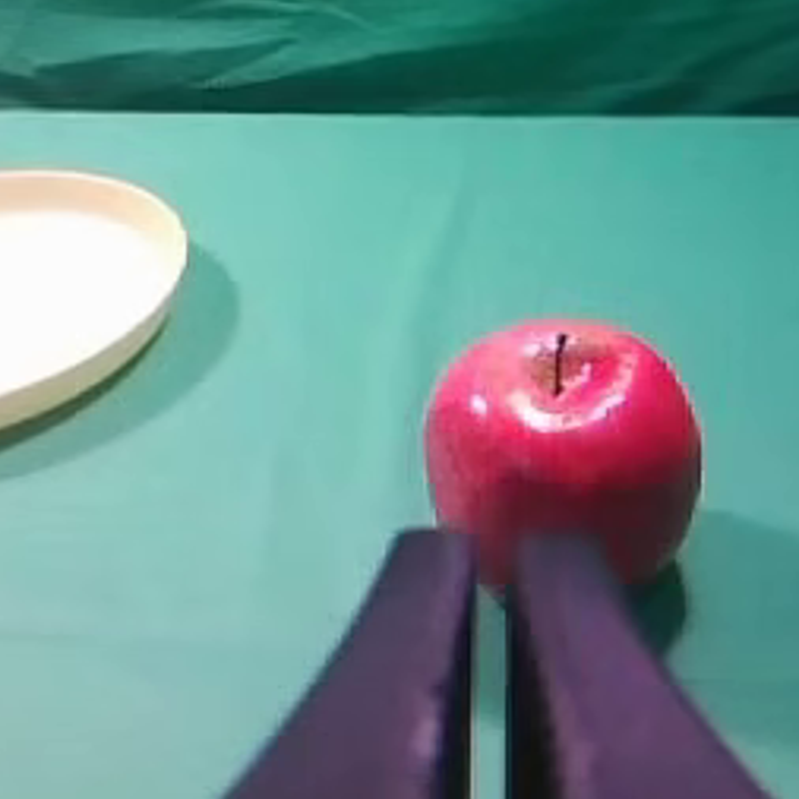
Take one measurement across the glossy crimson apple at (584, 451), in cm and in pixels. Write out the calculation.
Actual size ≈ 7.7 cm
Endpoints: (424, 455), (702, 449)
Size in pixels = √((702 − 424)² + (455 − 449)²) = 278 px
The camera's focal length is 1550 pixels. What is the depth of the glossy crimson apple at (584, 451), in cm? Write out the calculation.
Depth = focal length × actual size / size in pixels = 1550 × 7.7 / 278 = 42.9 cm
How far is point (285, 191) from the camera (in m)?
0.689
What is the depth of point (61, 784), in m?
0.404
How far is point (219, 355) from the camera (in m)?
0.575
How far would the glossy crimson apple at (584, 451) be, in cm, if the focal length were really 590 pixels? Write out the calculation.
Depth = focal length × actual size / size in pixels = 590 × 7.7 / 278 = 16.3 cm
